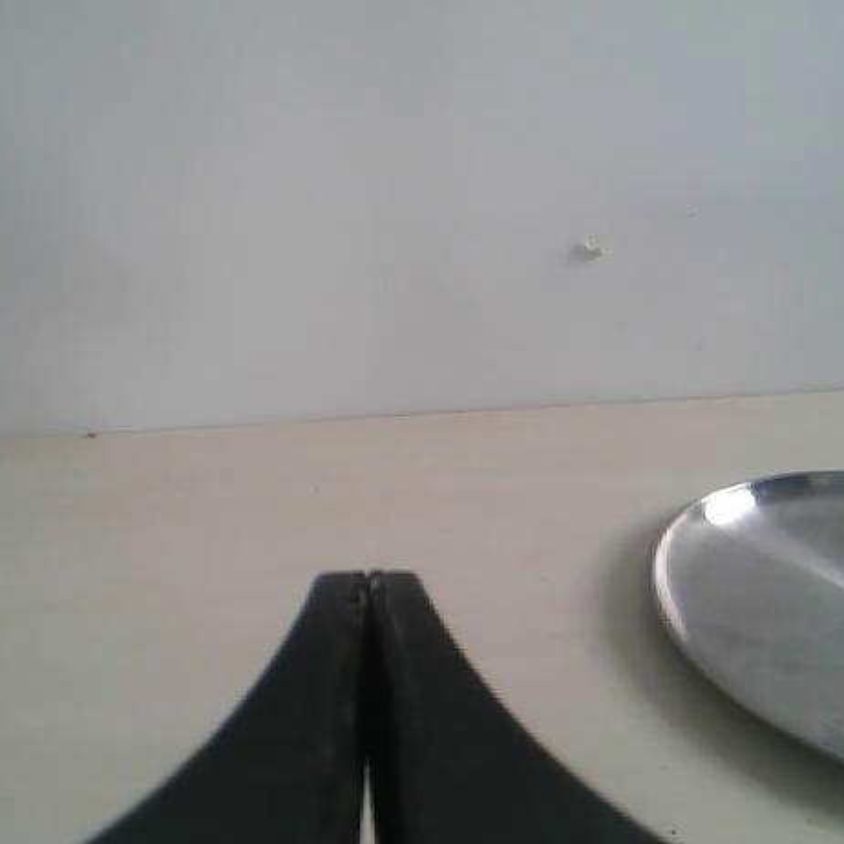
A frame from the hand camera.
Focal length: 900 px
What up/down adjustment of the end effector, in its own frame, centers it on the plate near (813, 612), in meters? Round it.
Down: 0.19 meters.
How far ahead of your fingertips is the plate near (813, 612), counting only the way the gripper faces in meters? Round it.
0.28 meters.
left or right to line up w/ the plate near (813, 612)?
Right.
